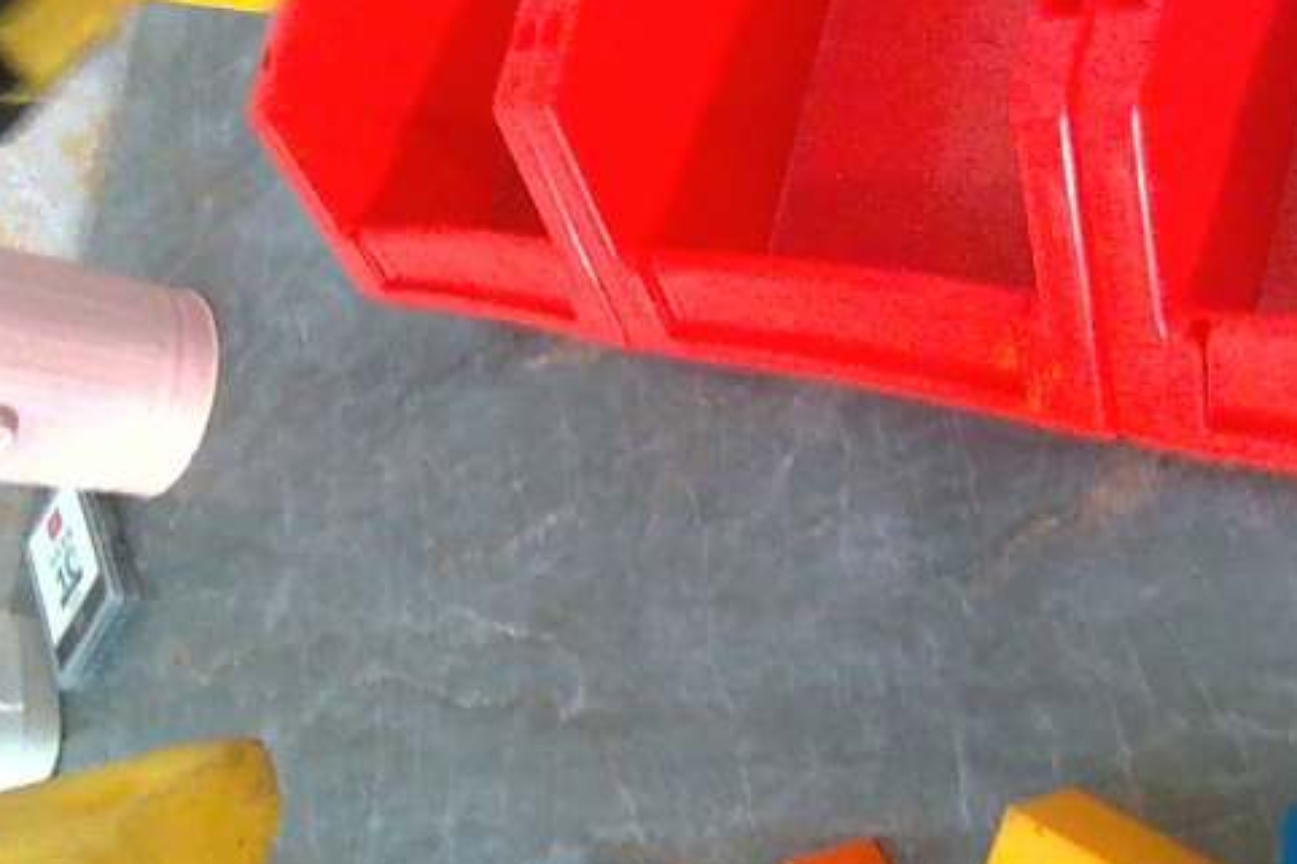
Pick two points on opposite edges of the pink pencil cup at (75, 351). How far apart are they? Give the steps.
Real size ≈ 8.9 cm
Endpoints: (75, 265), (75, 488)
Size in the image = 488 − 265 = 223 px
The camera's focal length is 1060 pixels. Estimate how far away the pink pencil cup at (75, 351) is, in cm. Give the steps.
Depth = focal length × real size / size in the image = 1060 × 8.9 / 223 = 42.3 cm
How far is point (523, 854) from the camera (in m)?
0.287
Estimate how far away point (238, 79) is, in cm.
47.5
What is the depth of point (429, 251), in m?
0.296
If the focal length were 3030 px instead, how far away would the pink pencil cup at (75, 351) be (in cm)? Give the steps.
Depth = focal length × real size / size in the image = 3030 × 8.9 / 223 = 120.9 cm
